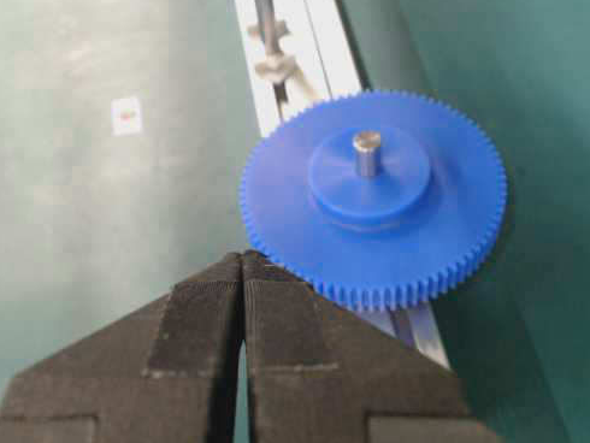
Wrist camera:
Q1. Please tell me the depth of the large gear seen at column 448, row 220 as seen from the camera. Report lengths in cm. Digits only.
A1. 34.3

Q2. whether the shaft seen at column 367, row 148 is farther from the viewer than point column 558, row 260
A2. Nope

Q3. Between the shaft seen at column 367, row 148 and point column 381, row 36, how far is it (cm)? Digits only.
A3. 18.4

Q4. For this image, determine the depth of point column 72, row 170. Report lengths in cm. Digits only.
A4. 45.5

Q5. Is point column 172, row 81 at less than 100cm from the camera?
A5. Yep

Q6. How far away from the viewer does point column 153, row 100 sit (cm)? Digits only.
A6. 48.2

